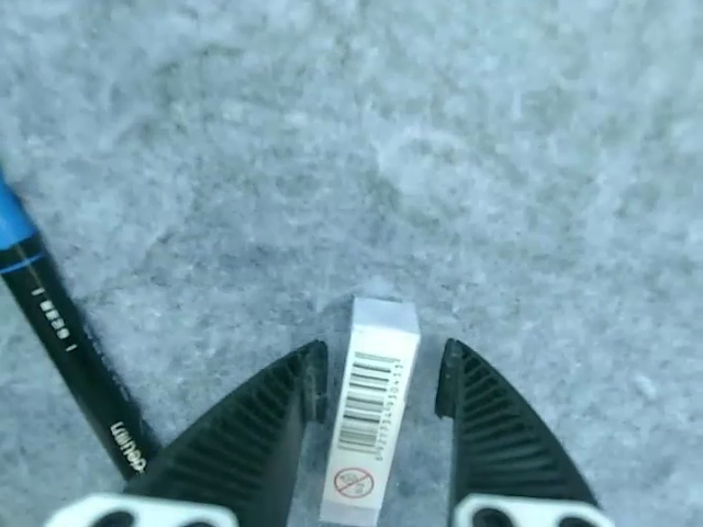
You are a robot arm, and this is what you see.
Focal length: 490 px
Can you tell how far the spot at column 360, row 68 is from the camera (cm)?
10.1
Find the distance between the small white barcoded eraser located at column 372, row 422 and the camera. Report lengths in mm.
116
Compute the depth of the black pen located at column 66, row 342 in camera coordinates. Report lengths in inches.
4.7
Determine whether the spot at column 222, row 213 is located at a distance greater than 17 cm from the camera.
no
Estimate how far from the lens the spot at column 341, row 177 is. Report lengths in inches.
4.3
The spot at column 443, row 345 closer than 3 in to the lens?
no
